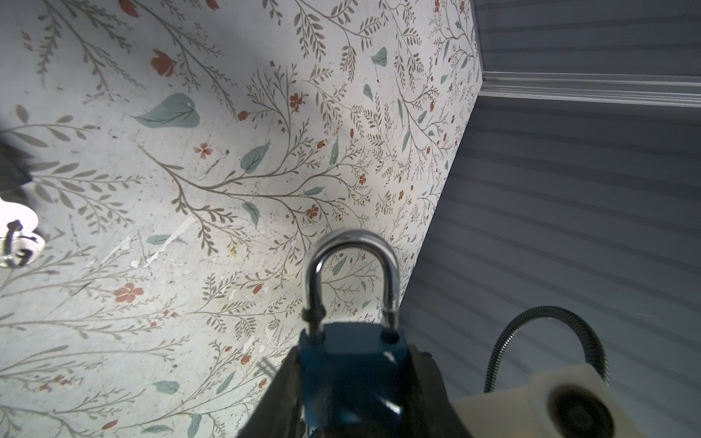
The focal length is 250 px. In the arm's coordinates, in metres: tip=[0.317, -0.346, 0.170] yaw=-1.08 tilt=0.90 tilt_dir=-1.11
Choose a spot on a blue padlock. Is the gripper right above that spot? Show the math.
Blue padlock: at (354, 356)
Where the gripper would land: (348, 361)
Error right in the picture ~ -0.005 m (measured parallel to the ground, though from here the point appears right of the landing spot)
Error up in the picture ~ 0.015 m
Picture right, in the arm's axes = (cos(yaw), sin(yaw)) = (cos(-1.08), sin(-1.08)) = (0.471, -0.882)
Picture up, in the arm's axes = (-sin(yaw), cos(yaw)) = (0.882, 0.471)
Move = error right * picture right + error up * picture up = -0.005 * (0.471, -0.882) + 0.015 * (0.882, 0.471) = (0.011, 0.011) m
Target = tip + move = (0.317, -0.346) + (0.011, 0.011) = (0.328, -0.335) m
Length of the move = sqrt(0.011**2 + 0.011**2) = 0.016 m
Lined up (within 0.02 m)? 0.016 < 0.02, so yes
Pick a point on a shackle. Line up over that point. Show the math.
Shackle: at (363, 239)
Where the gripper would land: (348, 361)
Error right in the picture ~ 0.012 m
Error up in the picture ~ 0.045 m
Picture right, in the arm's axes = (cos(yaw), sin(yaw)) = (cos(-1.08), sin(-1.08)) = (0.471, -0.882)
Picture up, in the arm's axes = (-sin(yaw), cos(yaw)) = (0.882, 0.471)
Move = error right * picture right + error up * picture up = 0.012 * (0.471, -0.882) + 0.045 * (0.882, 0.471) = (0.045, 0.011) m
Target = tip + move = (0.317, -0.346) + (0.045, 0.011) = (0.362, -0.335) m
Length of the move = sqrt(0.045**2 + 0.011**2) = 0.046 m
Lined up before the move (within 0.02 m)? 0.046 >= 0.02, so no
